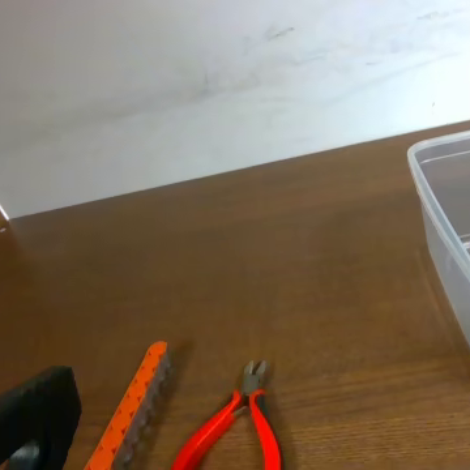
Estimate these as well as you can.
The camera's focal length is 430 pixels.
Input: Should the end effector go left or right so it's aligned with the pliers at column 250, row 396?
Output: left
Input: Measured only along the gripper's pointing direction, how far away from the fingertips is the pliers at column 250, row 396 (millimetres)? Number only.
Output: 150
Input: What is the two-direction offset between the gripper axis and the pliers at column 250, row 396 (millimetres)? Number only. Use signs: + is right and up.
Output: (-23, -162)
